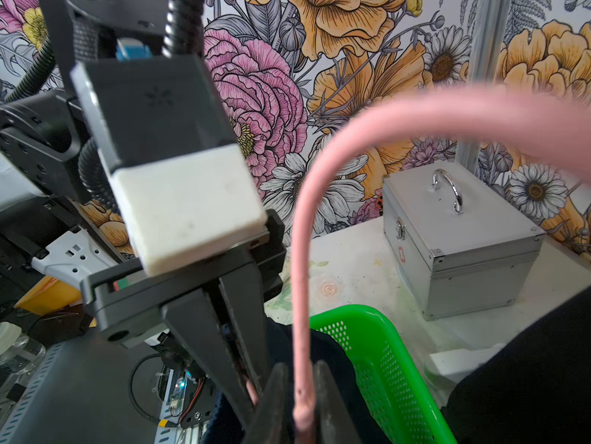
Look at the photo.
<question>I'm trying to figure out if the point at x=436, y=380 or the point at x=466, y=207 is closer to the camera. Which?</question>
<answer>point at x=436, y=380</answer>
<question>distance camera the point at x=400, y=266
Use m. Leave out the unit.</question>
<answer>0.550</answer>
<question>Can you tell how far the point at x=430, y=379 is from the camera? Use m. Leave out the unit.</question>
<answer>0.368</answer>
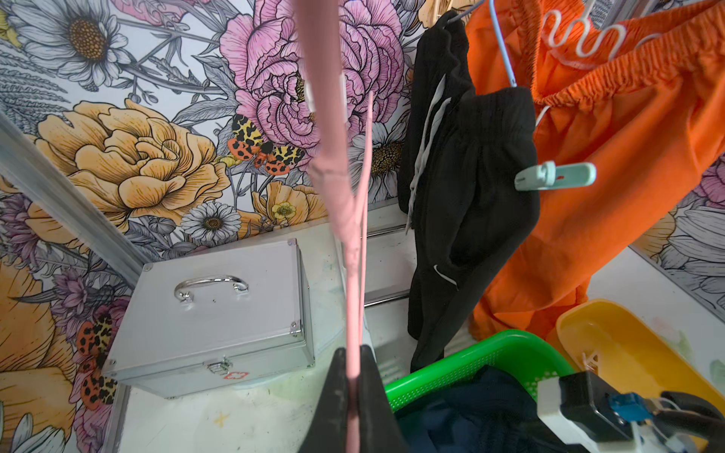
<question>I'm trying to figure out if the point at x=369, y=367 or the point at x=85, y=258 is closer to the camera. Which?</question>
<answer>point at x=369, y=367</answer>
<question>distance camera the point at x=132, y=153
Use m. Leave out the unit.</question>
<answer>0.453</answer>
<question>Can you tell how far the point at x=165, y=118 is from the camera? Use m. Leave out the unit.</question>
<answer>0.436</answer>
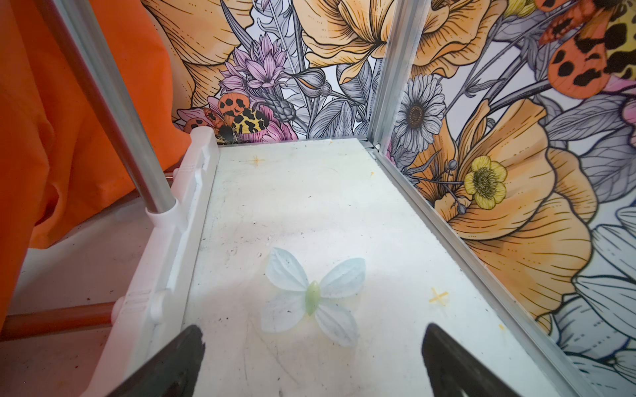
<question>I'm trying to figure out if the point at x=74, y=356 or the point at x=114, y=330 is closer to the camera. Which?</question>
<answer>point at x=114, y=330</answer>
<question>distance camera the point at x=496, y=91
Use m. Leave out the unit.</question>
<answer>0.266</answer>
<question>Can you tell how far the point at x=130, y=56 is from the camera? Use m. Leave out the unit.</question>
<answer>0.238</answer>
